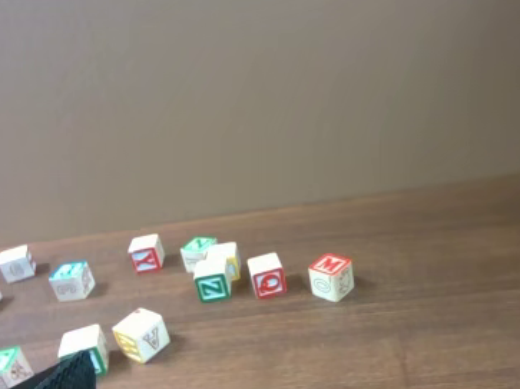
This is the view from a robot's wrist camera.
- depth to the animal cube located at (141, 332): 38.1 cm
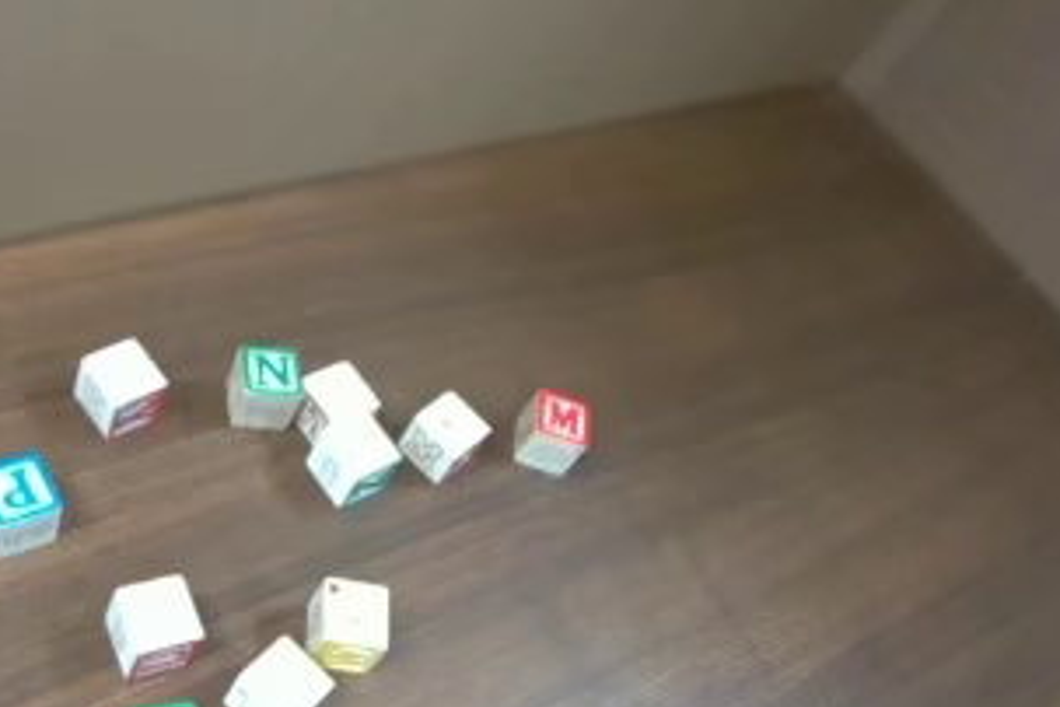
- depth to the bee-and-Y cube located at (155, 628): 46.3 cm
